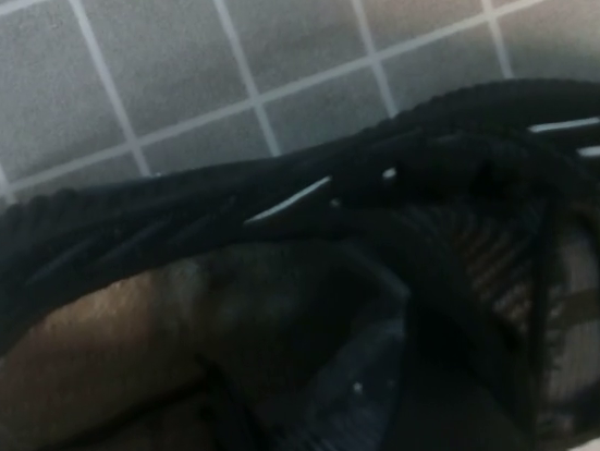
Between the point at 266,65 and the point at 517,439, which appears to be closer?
the point at 517,439

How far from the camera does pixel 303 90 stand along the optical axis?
0.201m

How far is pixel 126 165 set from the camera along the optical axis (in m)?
0.197

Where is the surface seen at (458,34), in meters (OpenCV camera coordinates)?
(0.049, -0.059, 0.204)

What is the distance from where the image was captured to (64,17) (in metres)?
0.191

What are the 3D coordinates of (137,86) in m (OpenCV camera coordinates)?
(-0.048, -0.041, 0.195)

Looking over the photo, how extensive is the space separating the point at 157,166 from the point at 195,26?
4.3 cm

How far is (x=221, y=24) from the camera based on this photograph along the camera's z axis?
196mm

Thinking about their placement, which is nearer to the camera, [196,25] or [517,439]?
[517,439]

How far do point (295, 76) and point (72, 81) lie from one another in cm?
6.6

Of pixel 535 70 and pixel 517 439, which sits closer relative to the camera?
pixel 517 439

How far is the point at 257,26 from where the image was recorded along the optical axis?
0.197 metres

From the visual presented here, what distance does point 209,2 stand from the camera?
0.195 meters

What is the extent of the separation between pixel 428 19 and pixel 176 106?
82 mm

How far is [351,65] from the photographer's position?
0.202 meters

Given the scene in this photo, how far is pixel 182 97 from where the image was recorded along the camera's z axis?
0.646 ft

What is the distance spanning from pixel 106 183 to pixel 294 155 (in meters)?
0.057

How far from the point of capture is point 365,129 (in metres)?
0.203

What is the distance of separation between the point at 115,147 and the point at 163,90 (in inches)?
0.87

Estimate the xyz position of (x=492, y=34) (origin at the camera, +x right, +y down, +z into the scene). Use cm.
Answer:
(6.0, -6.0, 20.5)

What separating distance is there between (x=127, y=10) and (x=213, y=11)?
25 mm
